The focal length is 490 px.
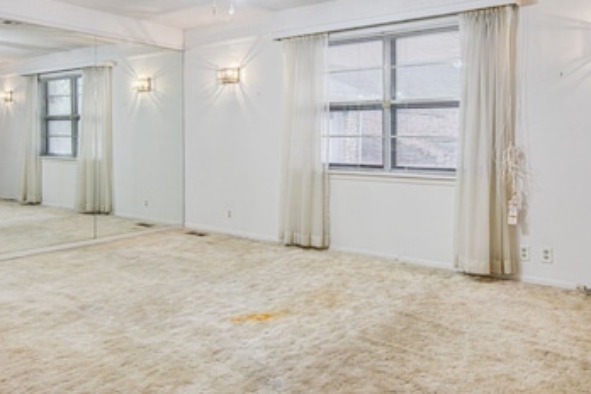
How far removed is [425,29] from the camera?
15.1 feet

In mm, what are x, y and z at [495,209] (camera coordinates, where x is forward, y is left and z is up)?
(4264, -1694, -86)

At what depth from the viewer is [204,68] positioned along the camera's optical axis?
20.5 feet

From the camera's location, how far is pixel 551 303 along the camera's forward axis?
3.76 metres

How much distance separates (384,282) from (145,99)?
3.87 meters

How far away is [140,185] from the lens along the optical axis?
20.8 ft

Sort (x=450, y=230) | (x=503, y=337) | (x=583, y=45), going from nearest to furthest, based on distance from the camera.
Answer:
(x=503, y=337) → (x=583, y=45) → (x=450, y=230)

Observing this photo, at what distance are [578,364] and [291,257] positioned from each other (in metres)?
2.79

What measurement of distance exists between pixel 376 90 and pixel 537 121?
1575mm

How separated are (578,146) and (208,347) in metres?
3.19

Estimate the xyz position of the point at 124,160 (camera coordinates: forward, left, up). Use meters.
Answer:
(6.16, 2.15, 0.48)

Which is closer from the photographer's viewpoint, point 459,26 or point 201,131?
point 459,26

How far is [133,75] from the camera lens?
607cm

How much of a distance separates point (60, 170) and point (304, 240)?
2921 millimetres

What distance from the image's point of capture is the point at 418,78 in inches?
187

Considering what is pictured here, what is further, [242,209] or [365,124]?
[242,209]

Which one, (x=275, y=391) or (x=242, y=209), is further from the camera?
(x=242, y=209)

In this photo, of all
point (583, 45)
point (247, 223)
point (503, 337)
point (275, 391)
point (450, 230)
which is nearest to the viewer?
point (275, 391)

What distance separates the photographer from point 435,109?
468 centimetres

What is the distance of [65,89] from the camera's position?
551 centimetres

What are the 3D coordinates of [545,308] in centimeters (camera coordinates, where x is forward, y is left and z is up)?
(366, -177, -76)

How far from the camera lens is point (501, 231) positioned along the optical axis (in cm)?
427

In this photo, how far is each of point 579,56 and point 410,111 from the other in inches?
60.2
